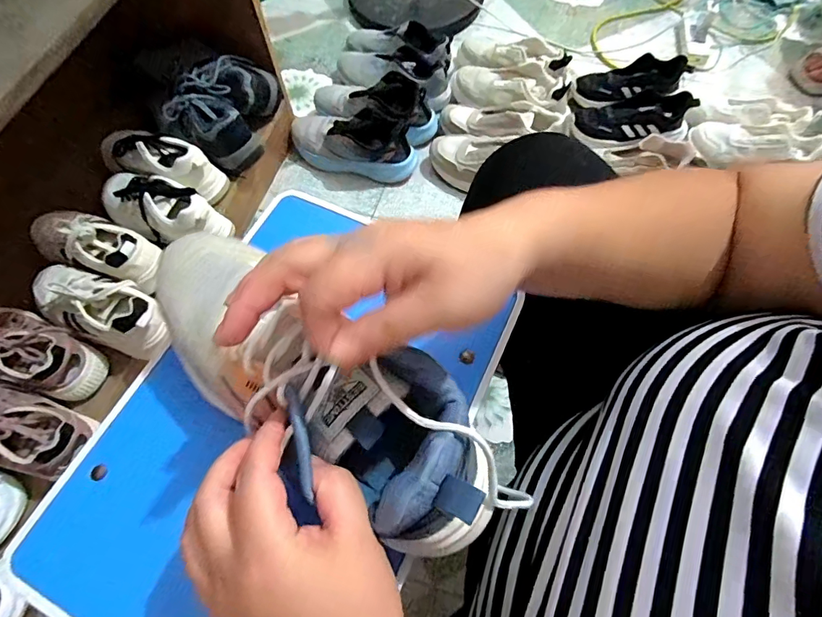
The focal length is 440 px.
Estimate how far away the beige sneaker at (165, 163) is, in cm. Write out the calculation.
Edge pixels: (102, 141), (230, 184)
Physical size parallel to the image plane ~ 24.8 cm
Apparent size = sqrt((230 - 102)**2 + (184 - 141)**2) = 135 px
Depth = focal length * physical size / apparent size = 440 * 24.8 / 135 = 80.8 cm
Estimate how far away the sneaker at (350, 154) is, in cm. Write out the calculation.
Edge pixels: (291, 134), (419, 161)
Physical size parallel to the image plane ~ 28.3 cm
Apparent size = sqrt((419 - 291)**2 + (161 - 134)**2) = 131 px
Depth = focal length * physical size / apparent size = 440 * 28.3 / 131 = 95.1 cm
